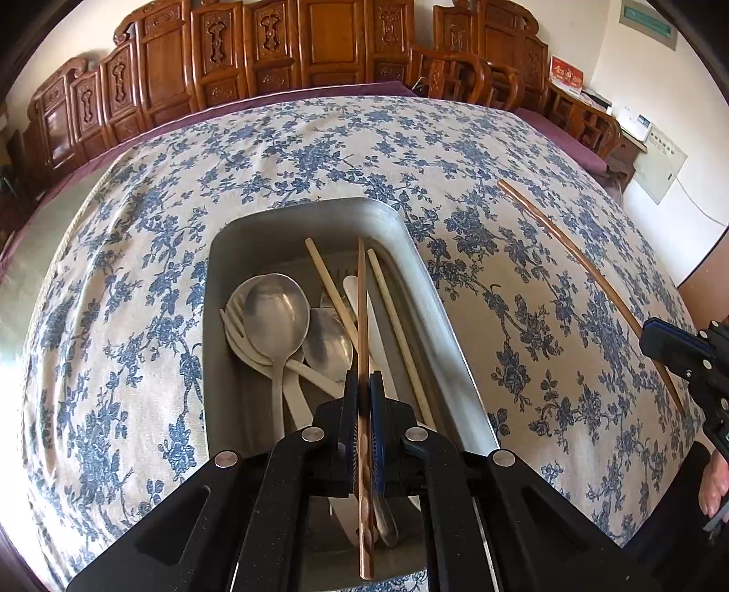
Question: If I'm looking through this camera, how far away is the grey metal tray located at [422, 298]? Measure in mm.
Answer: 158

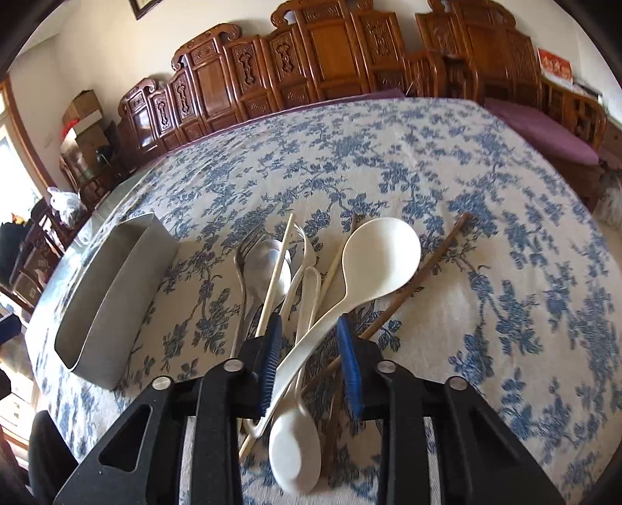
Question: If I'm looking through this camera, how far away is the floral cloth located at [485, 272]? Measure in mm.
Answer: 144

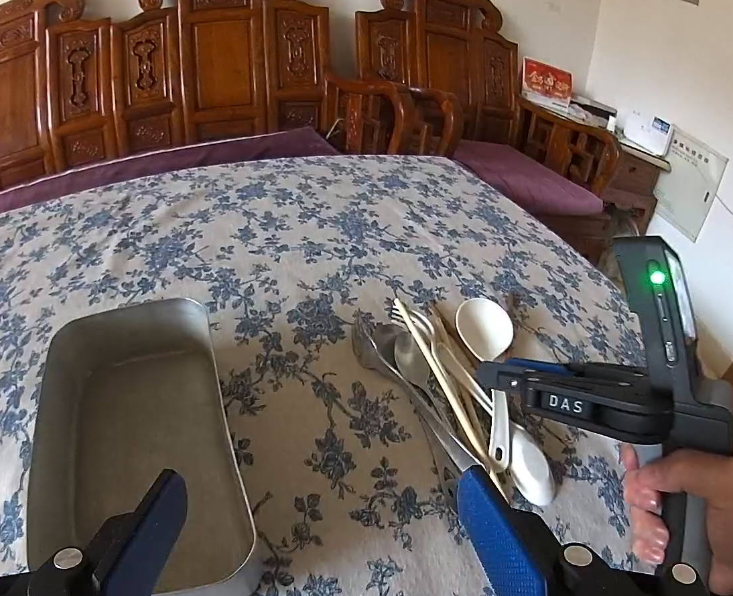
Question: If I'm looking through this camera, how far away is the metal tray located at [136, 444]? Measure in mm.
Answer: 233

